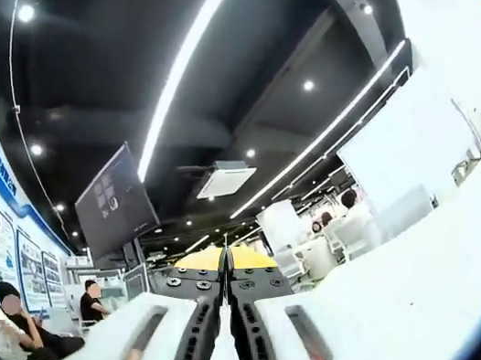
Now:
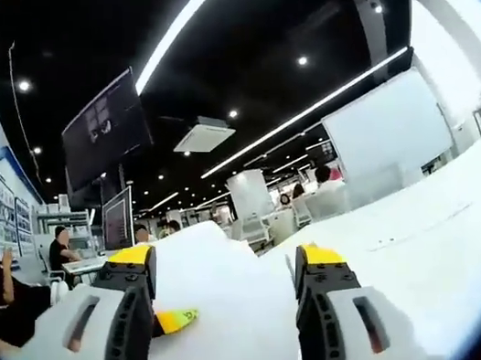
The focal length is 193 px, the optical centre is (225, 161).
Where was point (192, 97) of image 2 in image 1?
[206, 143]
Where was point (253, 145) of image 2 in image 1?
[277, 179]
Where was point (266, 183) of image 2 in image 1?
[297, 211]
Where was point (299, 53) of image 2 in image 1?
[303, 78]
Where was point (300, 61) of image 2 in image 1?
[306, 87]
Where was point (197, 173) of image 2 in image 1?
[225, 214]
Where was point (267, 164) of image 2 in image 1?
[294, 192]
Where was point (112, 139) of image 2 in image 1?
[120, 215]
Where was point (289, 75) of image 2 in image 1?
[299, 104]
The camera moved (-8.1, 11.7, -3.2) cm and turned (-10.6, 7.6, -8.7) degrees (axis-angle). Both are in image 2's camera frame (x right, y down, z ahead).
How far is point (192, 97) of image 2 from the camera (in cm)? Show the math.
In image 1: (206, 143)
Lens distortion: small
Without the rotation = (206, 143) rotated by (10.6, -7.6, 8.7) degrees = (184, 100)
Parallax in x = 184 - 192 = -8 px, too small to triangulate
Estimated depth ≈ 303.3 cm
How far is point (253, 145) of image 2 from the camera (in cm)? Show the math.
In image 1: (277, 179)
Lens distortion: small
Without the rotation = (277, 179) rotated by (10.6, -7.6, 8.7) degrees = (250, 149)
Parallax in y = 149 - 145 = 4 px, too small to triangulate
Estimated depth ≈ 491.6 cm
